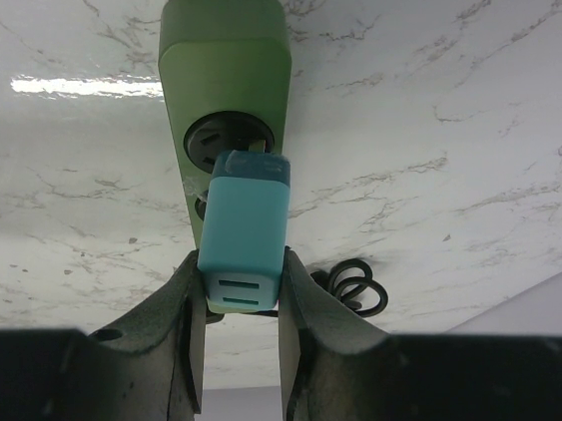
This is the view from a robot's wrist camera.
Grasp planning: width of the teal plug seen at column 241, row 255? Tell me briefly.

It's about 2.5 cm across.

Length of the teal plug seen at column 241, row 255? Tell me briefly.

It comes to about 5.3 cm.

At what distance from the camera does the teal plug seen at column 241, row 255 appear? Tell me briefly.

Its depth is about 11.6 cm.

